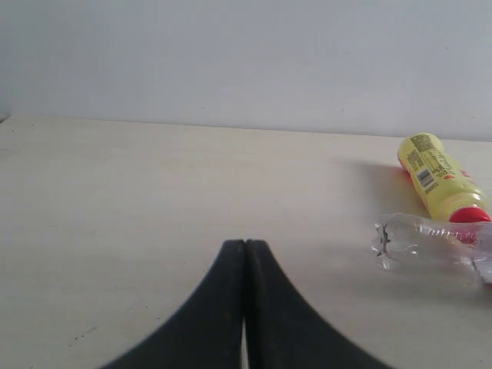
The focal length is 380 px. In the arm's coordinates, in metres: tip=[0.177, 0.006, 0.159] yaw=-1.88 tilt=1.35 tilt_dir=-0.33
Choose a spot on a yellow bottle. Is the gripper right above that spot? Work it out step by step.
Yellow bottle: pixel (451, 197)
Spot straight below the gripper: below the picture
Offset right in the picture ≈ 0.252 m
Offset up in the picture ≈ 0.270 m
Picture right, in the arm's axes = (cos(yaw), sin(yaw)) = (cos(-1.88), sin(-1.88)) = (-0.304, -0.953)
Picture up, in the arm's axes = (-sin(yaw), cos(yaw)) = (0.953, -0.304)
Move = offset right · picture right + offset up · picture up = 0.252 · (-0.304, -0.953) + 0.270 · (0.953, -0.304) = (0.181, -0.322) m
New position = tip + move = (0.177, 0.006) + (0.181, -0.322) = (0.358, -0.316) m
Distance to move = √(0.181² + (-0.322)²) = 0.369 m
Lined up (within 0.02 m)? 0.369 ≥ 0.02, so no
